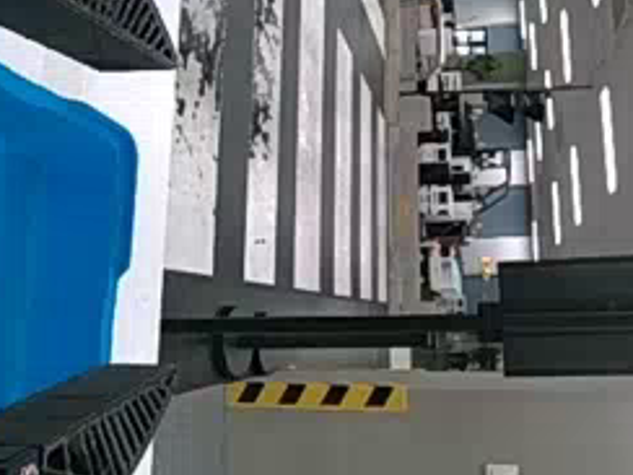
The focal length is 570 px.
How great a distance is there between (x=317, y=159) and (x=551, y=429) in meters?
2.474

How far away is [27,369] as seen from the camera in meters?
0.466

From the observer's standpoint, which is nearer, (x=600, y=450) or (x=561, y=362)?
(x=561, y=362)

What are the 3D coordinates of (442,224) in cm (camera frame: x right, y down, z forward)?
(178.6, -18.6, 780.1)

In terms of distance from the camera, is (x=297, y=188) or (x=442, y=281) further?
(x=442, y=281)

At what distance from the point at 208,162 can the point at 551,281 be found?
1493mm

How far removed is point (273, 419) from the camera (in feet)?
8.099

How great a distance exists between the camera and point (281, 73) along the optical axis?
10.979 ft

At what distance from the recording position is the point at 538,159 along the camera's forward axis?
710.8cm

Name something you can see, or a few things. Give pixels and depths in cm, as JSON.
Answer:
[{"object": "blue bin", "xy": [14, 216], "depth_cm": 46.7}]

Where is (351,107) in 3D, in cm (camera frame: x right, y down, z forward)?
(33.2, -118.9, 510.3)

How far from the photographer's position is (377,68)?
6404 mm

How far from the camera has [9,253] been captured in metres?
0.461

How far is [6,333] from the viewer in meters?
0.458

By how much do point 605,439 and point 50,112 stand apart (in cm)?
224.4

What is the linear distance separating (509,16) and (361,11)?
265.2 centimetres

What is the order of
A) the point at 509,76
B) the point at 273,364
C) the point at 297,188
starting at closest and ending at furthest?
1. the point at 273,364
2. the point at 297,188
3. the point at 509,76

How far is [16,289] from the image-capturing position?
1.526 ft
